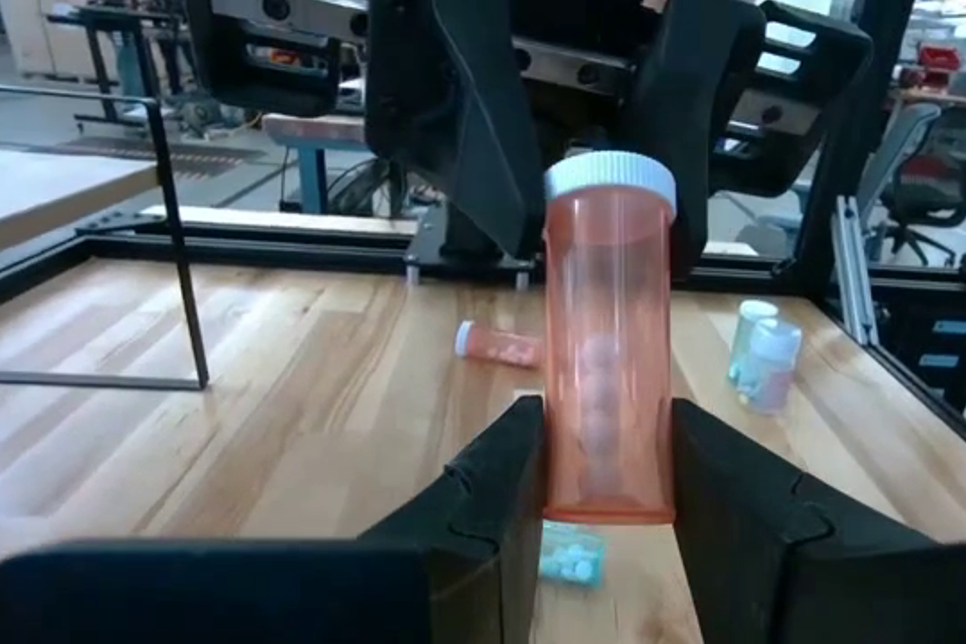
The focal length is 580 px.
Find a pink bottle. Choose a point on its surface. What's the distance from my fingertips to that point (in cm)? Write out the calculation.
Where the fingertips would meet: pixel (615, 427), depth ~ 11.0 cm
Pink bottle: pixel (612, 189), depth ~ 10.5 cm
Ahead = object depth - fingertip depth = 10.5 - 11.0 = -0.5 cm
Right of the fingertips ~ -0.1 cm
Down from the fingertips ~ -4.4 cm
Total distance = sqrt(ahead**2 + right**2 + down**2) = sqrt((-0.5)**2 + (-0.1)**2 + (-4.4)**2) = 4.4 cm
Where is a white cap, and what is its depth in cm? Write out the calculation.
Position in the image: (775, 339)
Edge pixels: (751, 333), (799, 345)
Apparent size = sqrt((799 - 751)**2 + (345 - 333)**2) = 49 px
True size ~ 3.2 cm
Distance from the camera = focal length * true size / apparent size = 580 * 3.2 / 49 = 37.9 cm
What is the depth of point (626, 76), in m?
0.156
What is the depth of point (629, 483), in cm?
9.0
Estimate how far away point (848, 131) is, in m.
0.539
